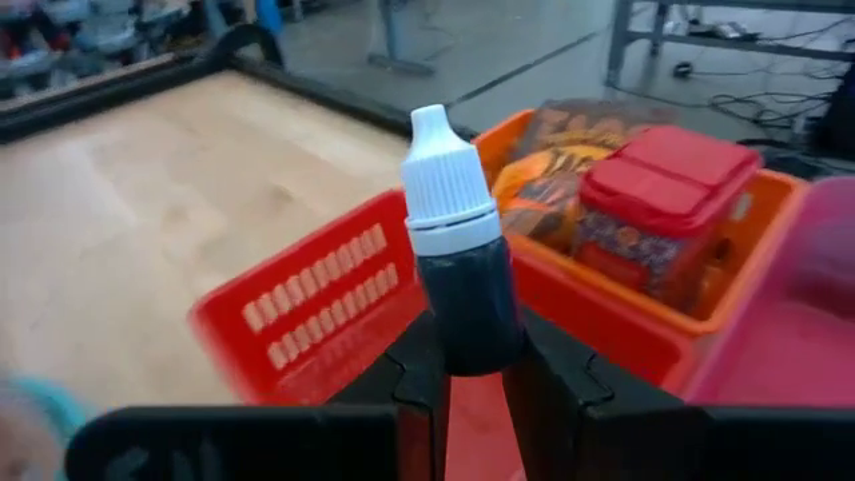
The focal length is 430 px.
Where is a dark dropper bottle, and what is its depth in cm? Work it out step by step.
Pixel: (458, 242)
Opposite edges: (420, 108), (494, 372)
Size in the image = √((494 - 420)² + (372 - 108)²) = 274 px
Actual size ≈ 5.3 cm
Distance = focal length × actual size / size in the image = 430 × 5.3 / 274 = 8.3 cm
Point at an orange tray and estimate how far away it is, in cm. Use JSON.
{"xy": [788, 187], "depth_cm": 18.7}
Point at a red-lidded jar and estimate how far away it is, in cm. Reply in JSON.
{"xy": [660, 191], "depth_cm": 15.3}
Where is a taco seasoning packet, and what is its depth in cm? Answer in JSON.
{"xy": [580, 128], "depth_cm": 25.0}
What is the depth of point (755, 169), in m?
0.16
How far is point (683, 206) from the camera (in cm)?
14.5
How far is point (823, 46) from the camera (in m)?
1.93
